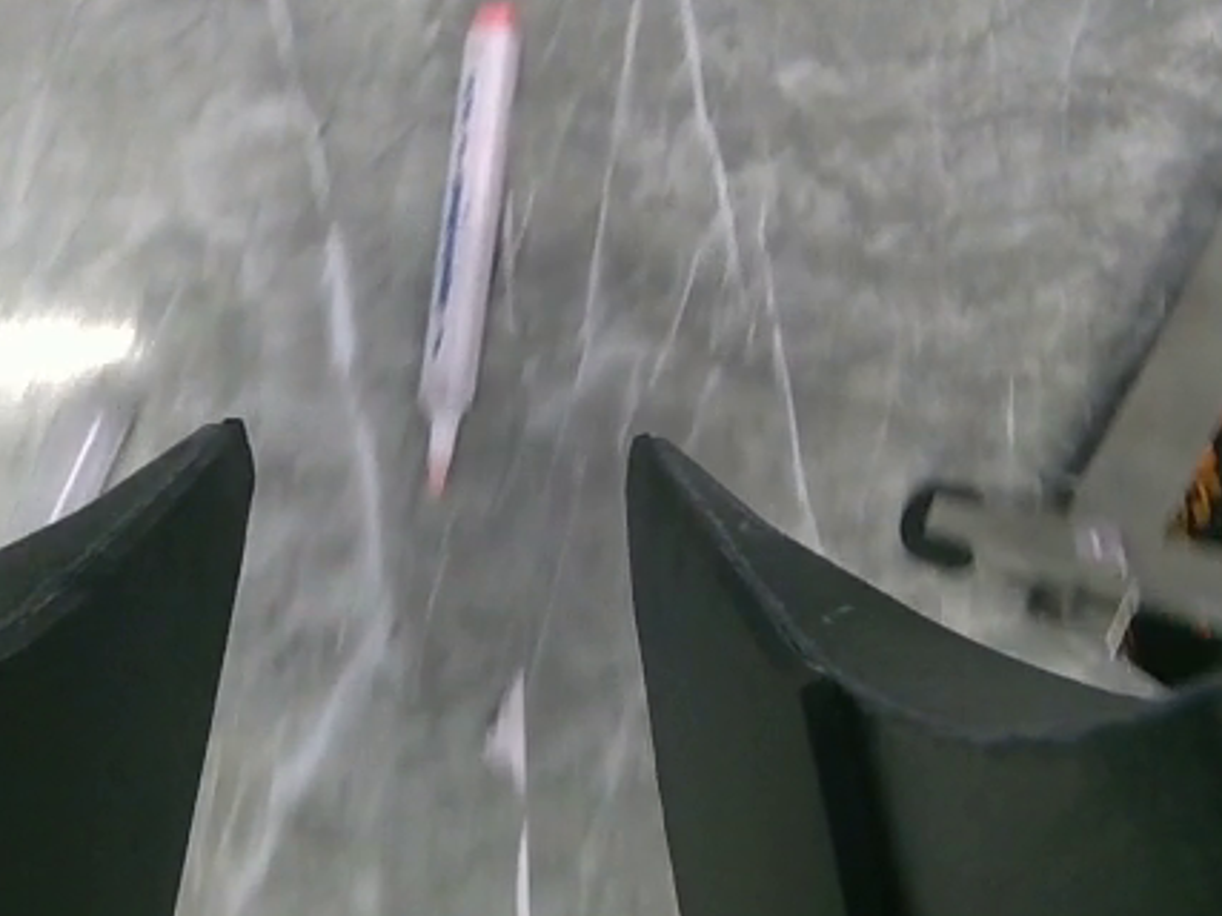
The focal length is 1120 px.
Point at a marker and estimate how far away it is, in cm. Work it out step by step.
Pixel: (490, 58)
Edges: (436, 494), (497, 2)
Size in pixels = sqrt((497 - 436)^2 + (494 - 2)^2) = 496 px
Actual size ≈ 11.5 cm
Depth = focal length * actual size / size in pixels = 1120 * 11.5 / 496 = 26.0 cm
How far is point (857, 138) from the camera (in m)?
0.289
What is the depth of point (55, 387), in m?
0.242
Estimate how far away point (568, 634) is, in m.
0.269
